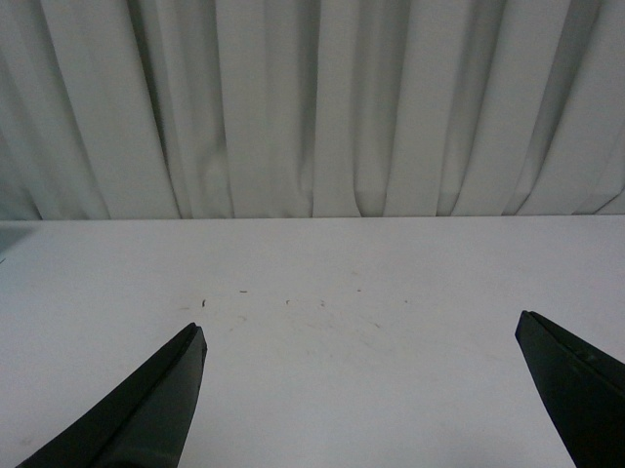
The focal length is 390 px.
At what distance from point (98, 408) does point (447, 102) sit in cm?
56.6

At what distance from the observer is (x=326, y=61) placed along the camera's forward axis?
50.8 centimetres

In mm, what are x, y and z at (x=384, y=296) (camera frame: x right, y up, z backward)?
(90, -74, -492)

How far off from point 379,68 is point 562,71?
256 mm

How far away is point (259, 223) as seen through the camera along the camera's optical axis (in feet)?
2.174

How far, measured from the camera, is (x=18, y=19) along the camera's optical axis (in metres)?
0.488

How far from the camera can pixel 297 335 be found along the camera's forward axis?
1.423 ft

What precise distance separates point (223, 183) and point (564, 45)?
1.716 feet

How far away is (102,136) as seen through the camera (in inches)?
22.21

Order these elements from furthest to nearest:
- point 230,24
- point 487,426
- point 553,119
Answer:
point 553,119 → point 230,24 → point 487,426

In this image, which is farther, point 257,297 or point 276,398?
point 257,297

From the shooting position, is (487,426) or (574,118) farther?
(574,118)

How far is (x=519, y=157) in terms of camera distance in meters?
0.588

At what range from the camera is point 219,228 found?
0.648m

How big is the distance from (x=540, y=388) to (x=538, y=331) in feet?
0.045

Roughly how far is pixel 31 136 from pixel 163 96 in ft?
0.688

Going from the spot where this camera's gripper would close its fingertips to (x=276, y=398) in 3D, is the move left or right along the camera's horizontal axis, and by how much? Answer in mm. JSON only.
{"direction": "left", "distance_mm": 42}

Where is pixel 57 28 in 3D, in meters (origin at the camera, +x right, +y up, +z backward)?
(-0.318, 0.262, -0.479)

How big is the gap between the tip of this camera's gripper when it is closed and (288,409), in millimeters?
290

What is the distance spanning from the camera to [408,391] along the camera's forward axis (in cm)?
37.3

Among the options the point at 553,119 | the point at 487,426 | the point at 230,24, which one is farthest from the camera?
the point at 553,119

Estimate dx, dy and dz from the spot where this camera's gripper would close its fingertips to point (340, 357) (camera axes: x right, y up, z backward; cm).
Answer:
(2.1, -10.2, -30.8)

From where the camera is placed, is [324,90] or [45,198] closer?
[324,90]

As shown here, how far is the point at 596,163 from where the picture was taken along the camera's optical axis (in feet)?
1.937

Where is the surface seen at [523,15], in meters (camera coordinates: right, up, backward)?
(0.265, 0.281, -0.483)

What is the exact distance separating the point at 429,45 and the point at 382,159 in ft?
0.562

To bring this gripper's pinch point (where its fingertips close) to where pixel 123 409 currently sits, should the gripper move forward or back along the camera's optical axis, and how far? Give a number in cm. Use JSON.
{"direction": "back", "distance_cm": 3.1}
